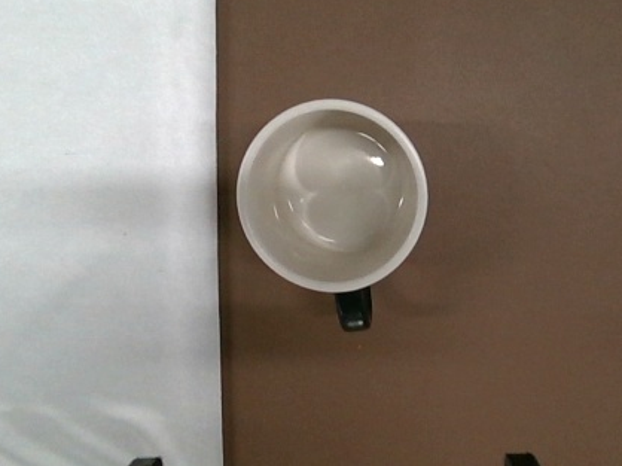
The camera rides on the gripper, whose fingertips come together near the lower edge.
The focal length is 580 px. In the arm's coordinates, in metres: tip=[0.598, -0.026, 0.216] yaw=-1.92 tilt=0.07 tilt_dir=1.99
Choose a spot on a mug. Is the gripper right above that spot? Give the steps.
Mug: at (334, 197)
Spot straight below the gripper: (365, 315)
Gap right in the picture ≈ -0.023 m
Gap up in the picture ≈ 0.062 m
Picture right, in the arm's axes = (cos(yaw), sin(yaw)) = (cos(-1.92), sin(-1.92)) = (-0.342, -0.940)
Picture up, in the arm's axes = (-sin(yaw), cos(yaw)) = (0.940, -0.342)
Move = gap right × picture right + gap up × picture up = -0.023 × (-0.342, -0.940) + 0.062 × (0.940, -0.342) = (0.066, 0.000) m
New position = tip + move = (0.598, -0.026) + (0.066, 0.000) = (0.664, -0.026) m
Length of the move = √(0.066² + 0.000²) = 0.066 m
Lined up (within 0.02 m)? 0.066 ≥ 0.02, so no
